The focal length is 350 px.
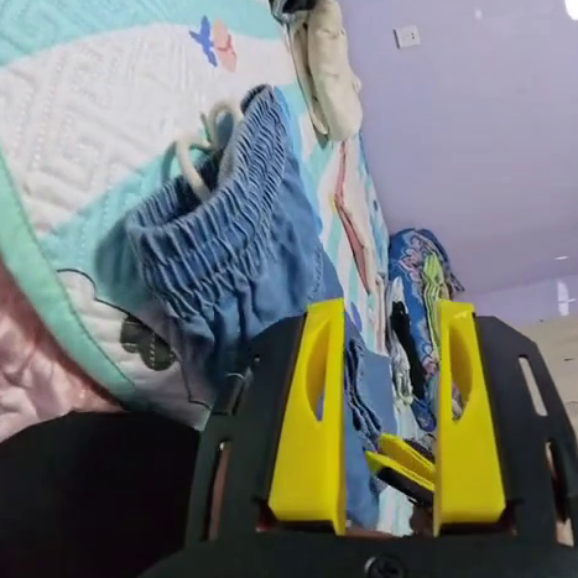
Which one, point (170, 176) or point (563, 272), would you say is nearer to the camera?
point (170, 176)

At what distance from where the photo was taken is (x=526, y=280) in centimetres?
245.1

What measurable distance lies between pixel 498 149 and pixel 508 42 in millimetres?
699

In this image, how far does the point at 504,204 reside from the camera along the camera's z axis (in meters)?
2.107

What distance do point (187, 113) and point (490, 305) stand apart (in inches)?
108.02

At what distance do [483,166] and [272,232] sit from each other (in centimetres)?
223.2

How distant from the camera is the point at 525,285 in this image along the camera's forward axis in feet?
8.041

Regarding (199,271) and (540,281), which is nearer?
(199,271)

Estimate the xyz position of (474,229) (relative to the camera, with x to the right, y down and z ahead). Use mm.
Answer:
(1333, -457, 2276)

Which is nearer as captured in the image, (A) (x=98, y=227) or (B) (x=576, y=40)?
(A) (x=98, y=227)

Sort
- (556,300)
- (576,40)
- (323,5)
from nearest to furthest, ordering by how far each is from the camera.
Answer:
1. (323,5)
2. (576,40)
3. (556,300)

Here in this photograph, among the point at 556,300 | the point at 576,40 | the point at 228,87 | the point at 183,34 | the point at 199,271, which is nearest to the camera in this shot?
the point at 199,271

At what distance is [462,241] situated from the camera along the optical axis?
236.2cm

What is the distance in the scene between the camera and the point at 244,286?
244 mm

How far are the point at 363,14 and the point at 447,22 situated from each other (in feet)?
1.558

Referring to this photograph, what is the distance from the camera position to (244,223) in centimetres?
22.4

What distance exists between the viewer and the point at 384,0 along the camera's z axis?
1497mm

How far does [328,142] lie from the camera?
98.1 centimetres

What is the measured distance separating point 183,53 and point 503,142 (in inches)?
88.83

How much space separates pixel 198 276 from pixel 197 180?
78 mm

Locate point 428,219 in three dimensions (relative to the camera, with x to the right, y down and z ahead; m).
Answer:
(0.970, -0.507, 2.303)

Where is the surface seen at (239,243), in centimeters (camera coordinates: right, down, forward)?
(-3.2, -2.9, 22.2)

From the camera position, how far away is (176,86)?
0.262m
